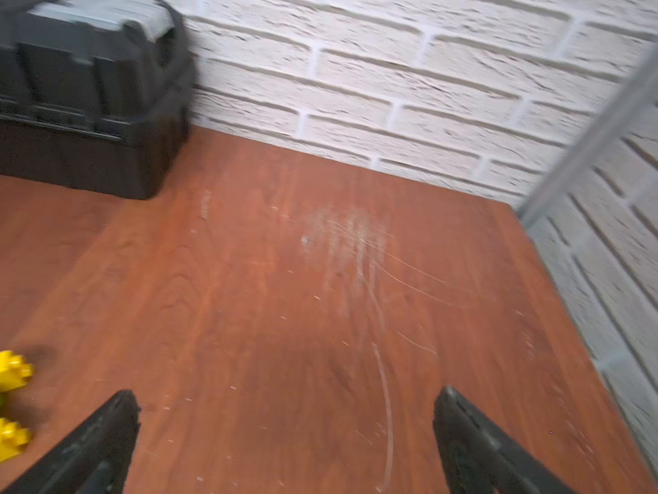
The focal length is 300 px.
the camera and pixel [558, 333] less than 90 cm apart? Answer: yes
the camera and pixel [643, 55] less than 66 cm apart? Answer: yes
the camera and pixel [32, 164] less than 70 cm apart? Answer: yes
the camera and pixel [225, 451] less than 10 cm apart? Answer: no
